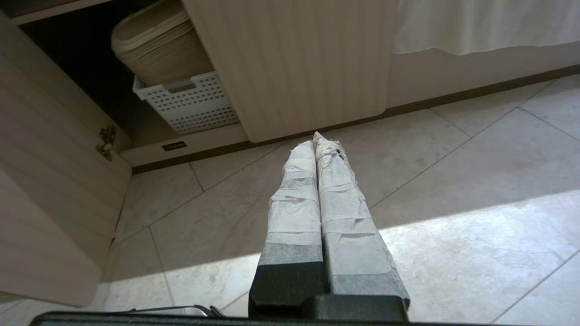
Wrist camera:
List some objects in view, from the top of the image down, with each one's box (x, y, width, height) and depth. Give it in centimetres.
- white curtain: [393, 0, 187, 55]; 65.1 cm
- beige plastic container: [111, 0, 103, 86]; 70.4 cm
- white plastic basket: [133, 72, 106, 62]; 83.5 cm

